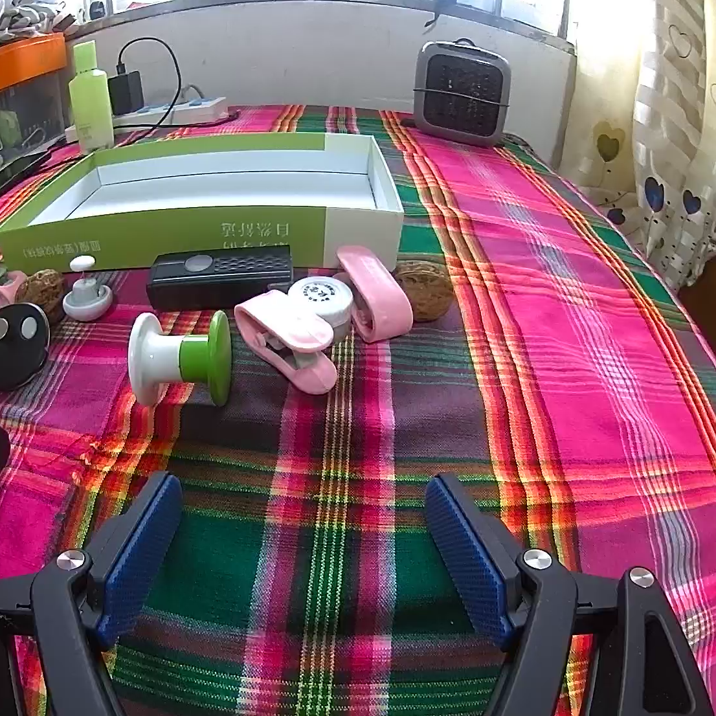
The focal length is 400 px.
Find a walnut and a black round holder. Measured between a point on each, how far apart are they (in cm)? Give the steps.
Walnut: pixel (423, 289), depth ~ 16.2 cm
Black round holder: pixel (12, 347), depth ~ 14.4 cm
Gap across the image ~ 18.2 cm
Depth gap = 16.2 - 14.4 = 1.8 cm
Total distance = sqrt(gap across the image**2 + depth gap**2) = sqrt(18.2**2 + 1.8**2) = 18.3 cm
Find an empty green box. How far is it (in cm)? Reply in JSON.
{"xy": [200, 227], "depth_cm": 18.2}
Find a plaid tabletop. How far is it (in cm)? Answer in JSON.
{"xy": [562, 331], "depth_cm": 17.2}
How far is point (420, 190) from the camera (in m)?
0.278
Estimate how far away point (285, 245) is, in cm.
18.8
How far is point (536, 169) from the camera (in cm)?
36.9
